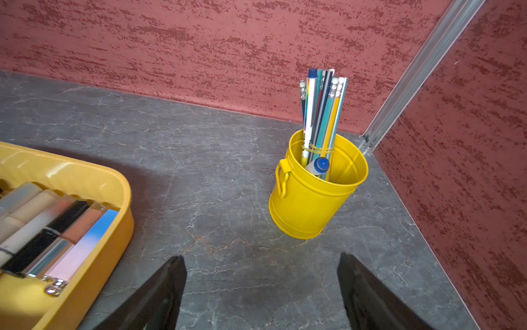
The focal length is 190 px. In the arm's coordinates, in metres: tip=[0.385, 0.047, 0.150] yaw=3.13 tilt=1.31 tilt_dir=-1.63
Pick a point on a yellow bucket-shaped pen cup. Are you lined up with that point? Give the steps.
Yellow bucket-shaped pen cup: at (311, 199)
Spot straight below the gripper: (237, 323)
Error right in the image ~ 0.066 m
Error up in the image ~ 0.090 m
Image right, in the arm's axes = (cos(yaw), sin(yaw)) = (cos(3.13), sin(3.13)) = (-1.000, 0.012)
Image up, in the arm's axes = (-sin(yaw), cos(yaw)) = (-0.012, -1.000)
Move = error right * image right + error up * image up = 0.066 * (-1.000, 0.012) + 0.090 * (-0.012, -1.000) = (-0.067, -0.089) m
Goal = tip + move = (0.385, 0.047) + (-0.067, -0.089) = (0.318, -0.042) m
Distance to move = sqrt((-0.067)**2 + (-0.089)**2) = 0.111 m
Lined up (within 0.02 m)? 0.111 >= 0.02, so no
